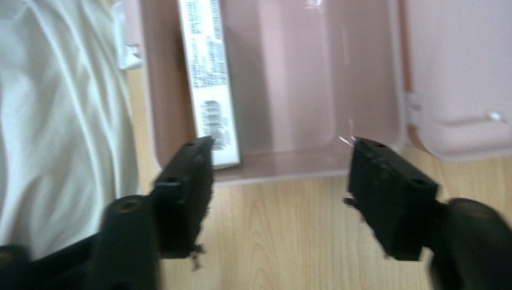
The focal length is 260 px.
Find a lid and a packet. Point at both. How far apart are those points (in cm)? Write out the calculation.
Lid: at (459, 73), depth ≈ 21.7 cm
Packet: at (208, 77), depth ≈ 19.7 cm
Gap across the image ≈ 20.6 cm
Depth gap = 21.7 - 19.7 = 2.0 cm
Distance = sqrt(gap across the image^2 + depth gap^2) = sqrt(20.6^2 + 2.0^2) = 20.7 cm
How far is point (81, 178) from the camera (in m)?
0.279
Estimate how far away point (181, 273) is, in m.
0.304
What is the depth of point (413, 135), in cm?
19.9
